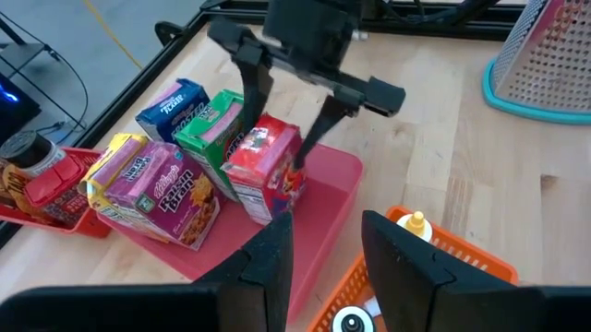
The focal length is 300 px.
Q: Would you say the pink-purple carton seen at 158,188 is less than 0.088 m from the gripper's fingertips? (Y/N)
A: N
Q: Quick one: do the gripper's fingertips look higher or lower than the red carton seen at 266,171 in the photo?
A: lower
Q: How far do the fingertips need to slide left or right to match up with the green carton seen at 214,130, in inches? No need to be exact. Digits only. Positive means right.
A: -4
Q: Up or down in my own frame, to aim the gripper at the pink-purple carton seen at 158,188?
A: down
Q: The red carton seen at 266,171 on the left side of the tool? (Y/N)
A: Y
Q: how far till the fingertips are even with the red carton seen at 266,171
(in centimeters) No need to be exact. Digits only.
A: 15
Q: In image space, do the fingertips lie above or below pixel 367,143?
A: below
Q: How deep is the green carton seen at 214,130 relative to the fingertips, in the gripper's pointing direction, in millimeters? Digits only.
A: 195
